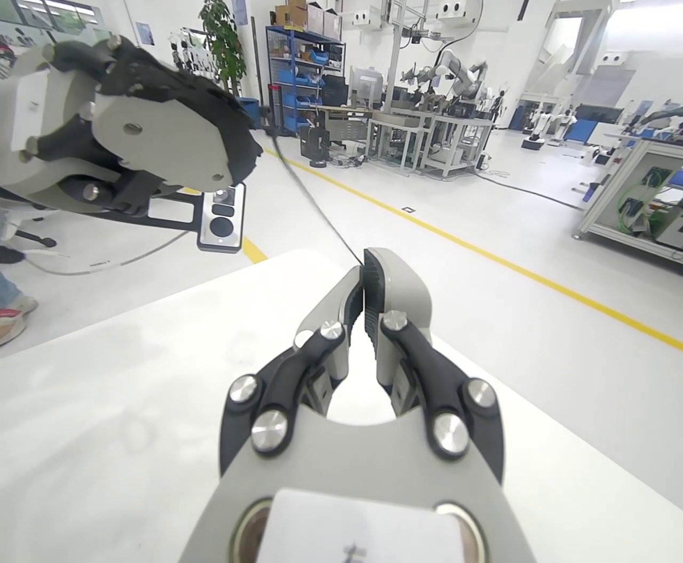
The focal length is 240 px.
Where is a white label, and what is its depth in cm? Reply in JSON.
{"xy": [368, 533], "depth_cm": 4.1}
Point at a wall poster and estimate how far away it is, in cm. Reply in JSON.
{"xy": [142, 32], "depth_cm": 449.9}
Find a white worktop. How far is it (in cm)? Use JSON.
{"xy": [134, 372], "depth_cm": 31.6}
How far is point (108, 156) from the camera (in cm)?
10.7
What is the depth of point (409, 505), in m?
0.046
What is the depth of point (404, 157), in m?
3.617
